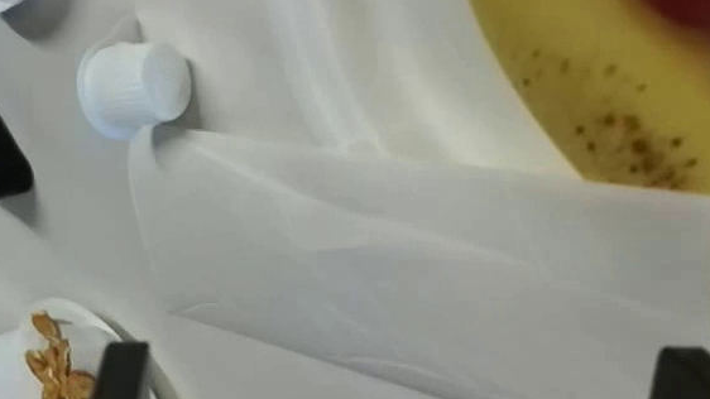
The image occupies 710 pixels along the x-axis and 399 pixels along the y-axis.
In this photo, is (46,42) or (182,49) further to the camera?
(46,42)

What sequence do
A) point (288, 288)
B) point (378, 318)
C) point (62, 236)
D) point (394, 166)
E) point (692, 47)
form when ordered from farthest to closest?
1. point (62, 236)
2. point (288, 288)
3. point (378, 318)
4. point (394, 166)
5. point (692, 47)

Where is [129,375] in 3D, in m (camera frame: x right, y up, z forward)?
(-0.034, -0.027, 0.136)

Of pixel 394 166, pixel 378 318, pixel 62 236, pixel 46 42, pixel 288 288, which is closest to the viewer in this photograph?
pixel 394 166

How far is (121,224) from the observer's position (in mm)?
384

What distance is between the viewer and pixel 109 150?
0.377 metres

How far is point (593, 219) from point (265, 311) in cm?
15.3

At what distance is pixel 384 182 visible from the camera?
25.1 cm

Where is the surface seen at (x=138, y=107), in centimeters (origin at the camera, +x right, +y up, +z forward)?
(-7.5, 3.2, 31.9)

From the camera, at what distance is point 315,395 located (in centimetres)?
32.3

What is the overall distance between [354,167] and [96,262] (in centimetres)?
18.9

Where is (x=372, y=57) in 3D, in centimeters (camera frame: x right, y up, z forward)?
(0.4, 3.9, 26.5)

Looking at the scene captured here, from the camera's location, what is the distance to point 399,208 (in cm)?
25.2

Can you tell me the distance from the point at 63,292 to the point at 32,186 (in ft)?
0.176

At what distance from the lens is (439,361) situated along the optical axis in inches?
10.67

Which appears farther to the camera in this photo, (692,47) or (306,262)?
(306,262)

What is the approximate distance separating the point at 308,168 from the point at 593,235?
9.9cm

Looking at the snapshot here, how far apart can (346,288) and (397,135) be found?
51mm

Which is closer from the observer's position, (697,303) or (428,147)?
(697,303)

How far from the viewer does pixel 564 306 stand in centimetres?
22.5

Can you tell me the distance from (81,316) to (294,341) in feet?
0.430

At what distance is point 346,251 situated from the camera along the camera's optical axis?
27.2 cm

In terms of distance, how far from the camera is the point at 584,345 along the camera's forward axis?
9.03 inches
